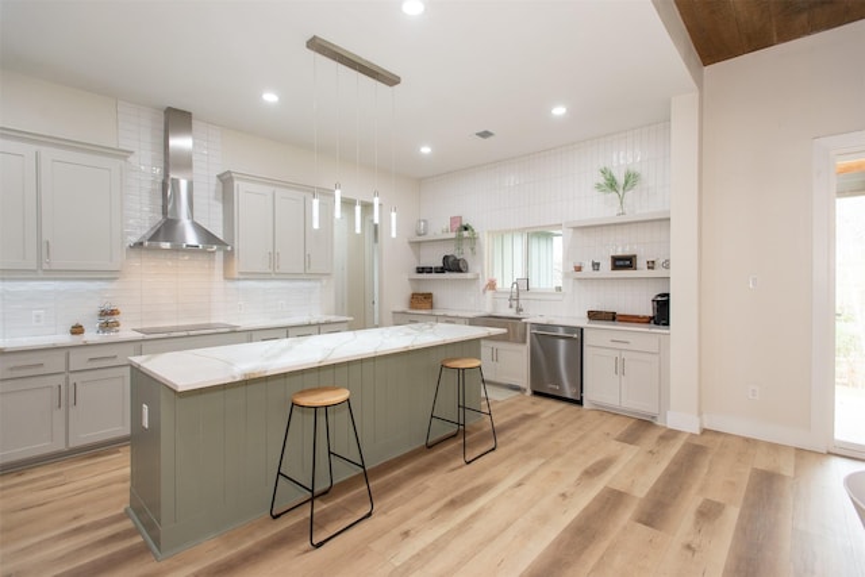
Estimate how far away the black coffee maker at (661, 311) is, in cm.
416.0
